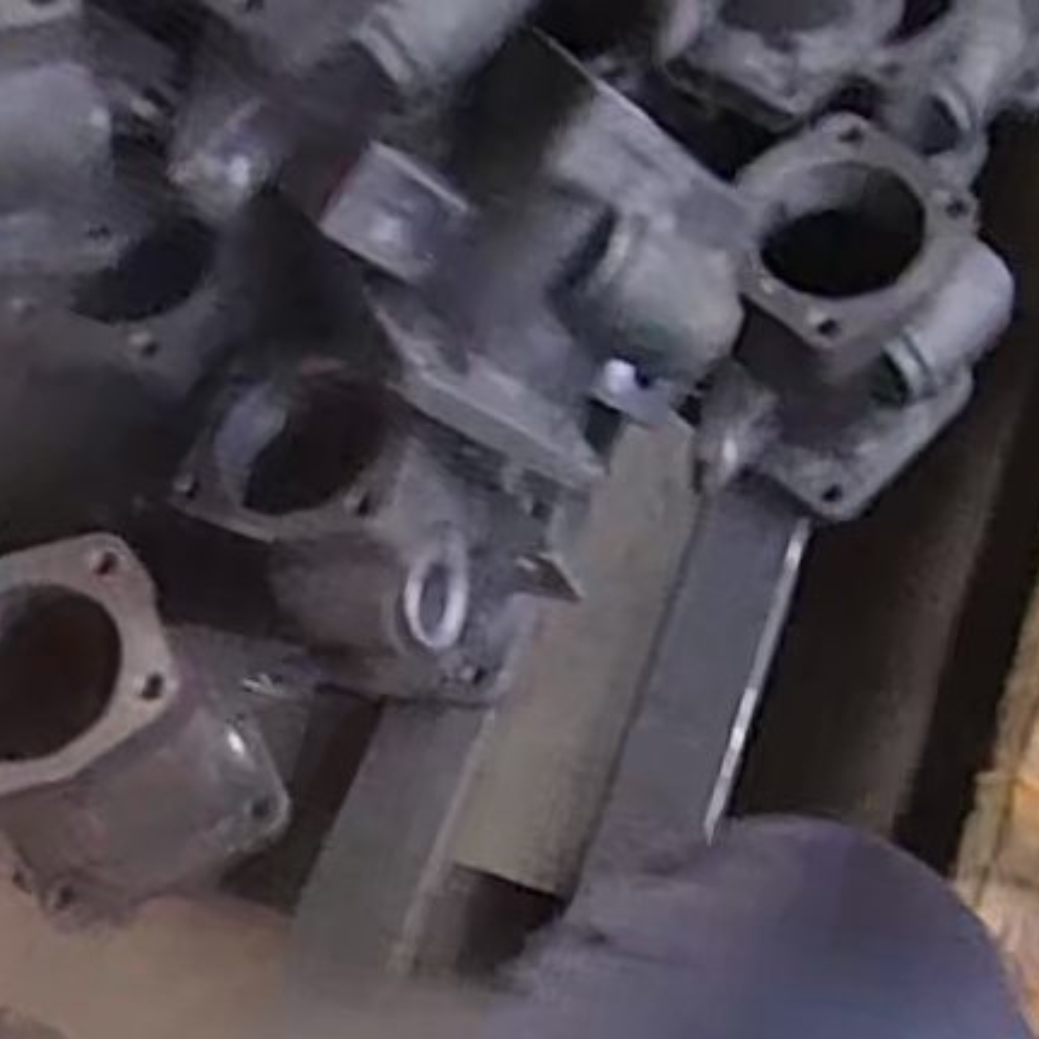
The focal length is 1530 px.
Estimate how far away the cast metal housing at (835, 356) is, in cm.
68.9
